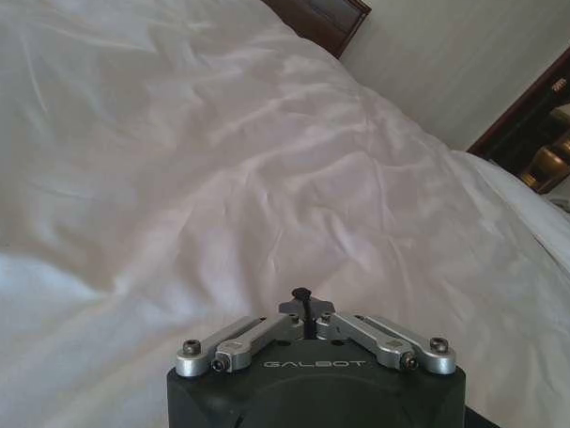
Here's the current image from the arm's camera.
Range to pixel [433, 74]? 3200 millimeters.
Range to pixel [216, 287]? 221 millimeters.
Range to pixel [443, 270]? 461 millimeters.
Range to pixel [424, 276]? 411 millimeters.
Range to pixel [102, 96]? 293 millimeters.
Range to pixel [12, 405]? 133 millimeters.
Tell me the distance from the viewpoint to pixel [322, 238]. 337 millimeters.
